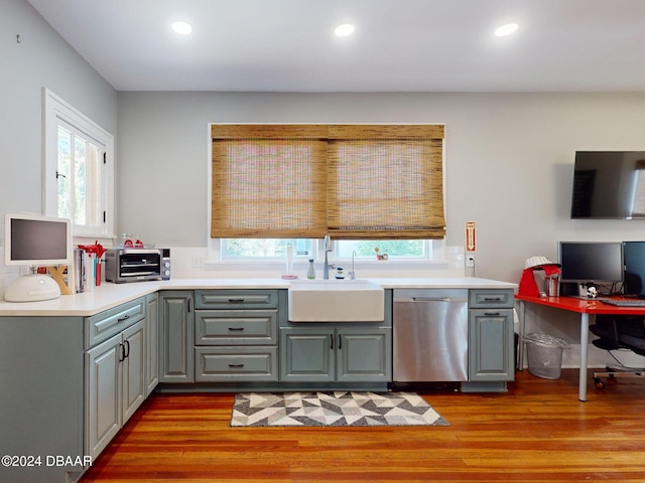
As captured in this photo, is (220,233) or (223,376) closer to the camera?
(223,376)

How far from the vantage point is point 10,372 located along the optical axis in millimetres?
1625

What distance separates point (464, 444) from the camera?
2072 mm

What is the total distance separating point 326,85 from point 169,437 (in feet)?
9.91

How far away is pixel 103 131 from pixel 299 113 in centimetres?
173

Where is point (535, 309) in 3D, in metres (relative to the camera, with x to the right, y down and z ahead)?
(2.07, 0.66, 3.34)

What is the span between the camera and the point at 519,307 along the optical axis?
334 cm

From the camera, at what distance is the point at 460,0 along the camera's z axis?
2094 mm

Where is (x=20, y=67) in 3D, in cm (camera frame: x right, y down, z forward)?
(-180, -103, 204)

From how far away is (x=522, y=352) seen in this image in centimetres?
327

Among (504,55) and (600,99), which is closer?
(504,55)

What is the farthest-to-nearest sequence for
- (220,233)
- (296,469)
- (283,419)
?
(220,233) → (283,419) → (296,469)

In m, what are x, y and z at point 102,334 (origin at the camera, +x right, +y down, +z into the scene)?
(-1.16, 0.49, 1.81)

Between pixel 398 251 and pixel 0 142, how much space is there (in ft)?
9.87

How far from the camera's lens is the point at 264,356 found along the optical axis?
2688 mm

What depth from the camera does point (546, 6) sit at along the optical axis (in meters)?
2.15

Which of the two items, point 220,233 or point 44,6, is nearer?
point 44,6

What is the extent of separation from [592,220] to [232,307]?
3457mm

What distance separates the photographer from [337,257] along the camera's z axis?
3.34 meters

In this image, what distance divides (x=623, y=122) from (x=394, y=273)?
105 inches

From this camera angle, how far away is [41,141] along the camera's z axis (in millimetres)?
2234

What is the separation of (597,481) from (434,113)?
2.96 metres

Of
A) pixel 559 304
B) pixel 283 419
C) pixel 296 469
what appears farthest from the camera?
pixel 559 304
